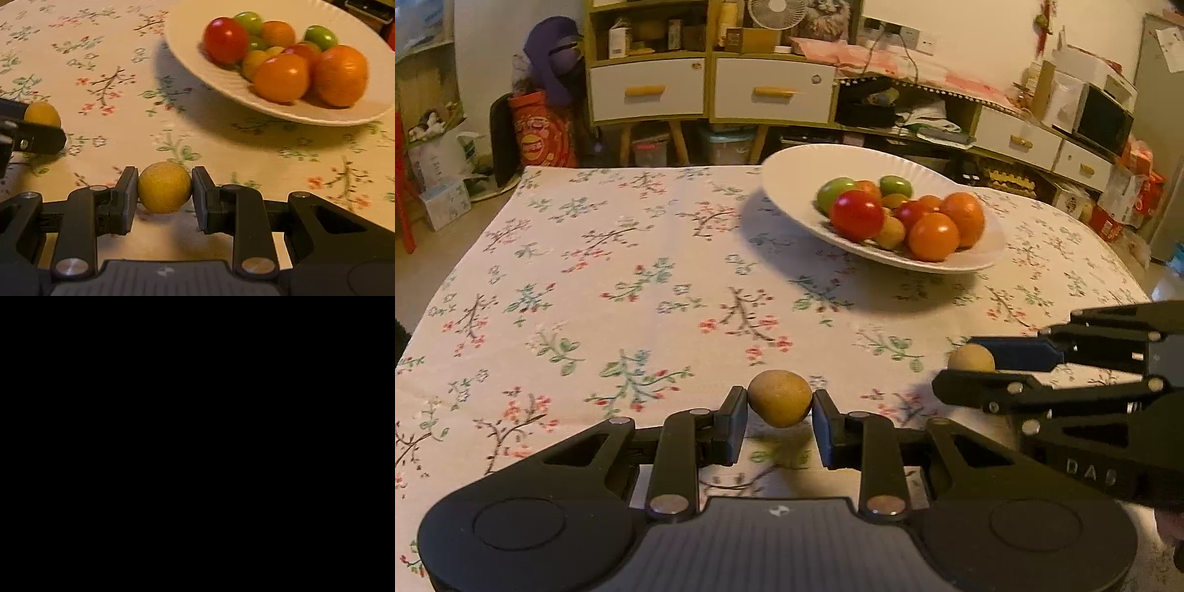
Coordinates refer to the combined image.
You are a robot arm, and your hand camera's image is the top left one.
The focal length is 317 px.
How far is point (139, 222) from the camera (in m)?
0.17
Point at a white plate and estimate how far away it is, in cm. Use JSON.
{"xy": [379, 104], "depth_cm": 18.2}
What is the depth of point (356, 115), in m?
0.18
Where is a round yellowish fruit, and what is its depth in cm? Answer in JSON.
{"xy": [164, 187], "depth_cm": 12.5}
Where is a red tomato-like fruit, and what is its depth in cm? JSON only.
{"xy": [226, 39], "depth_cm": 21.9}
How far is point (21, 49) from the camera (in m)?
0.30
